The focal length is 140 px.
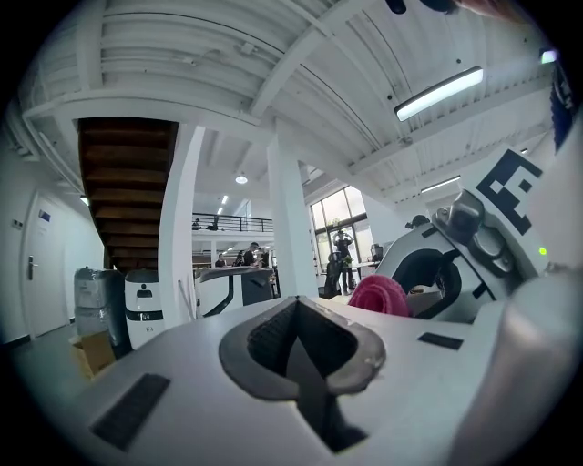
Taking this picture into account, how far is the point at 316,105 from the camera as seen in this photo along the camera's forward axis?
122.3 centimetres

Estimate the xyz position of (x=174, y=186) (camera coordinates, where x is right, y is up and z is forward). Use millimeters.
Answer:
(-895, 321, 804)

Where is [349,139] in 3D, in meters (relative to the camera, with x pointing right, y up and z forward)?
(0.814, 1.342, 1.766)

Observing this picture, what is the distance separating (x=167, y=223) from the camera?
73.0 centimetres

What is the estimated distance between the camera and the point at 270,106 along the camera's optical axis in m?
1.206

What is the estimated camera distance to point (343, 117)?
1392mm

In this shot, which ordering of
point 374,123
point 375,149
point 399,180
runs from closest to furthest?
1. point 374,123
2. point 375,149
3. point 399,180

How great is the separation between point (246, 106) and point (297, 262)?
5.218 ft

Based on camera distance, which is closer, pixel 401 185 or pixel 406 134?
pixel 406 134

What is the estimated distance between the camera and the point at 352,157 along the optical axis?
216.0 cm

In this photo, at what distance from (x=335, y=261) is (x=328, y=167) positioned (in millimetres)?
1528

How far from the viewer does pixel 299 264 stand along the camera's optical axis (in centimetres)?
103.7

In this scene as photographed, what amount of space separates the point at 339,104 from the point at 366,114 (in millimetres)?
419

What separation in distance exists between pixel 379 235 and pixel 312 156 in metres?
4.848

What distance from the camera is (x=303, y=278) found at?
1.030 metres

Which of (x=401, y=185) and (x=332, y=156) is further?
(x=401, y=185)

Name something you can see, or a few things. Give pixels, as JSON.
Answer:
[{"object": "cloth", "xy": [382, 296]}]

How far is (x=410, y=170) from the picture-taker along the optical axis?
8.388 feet
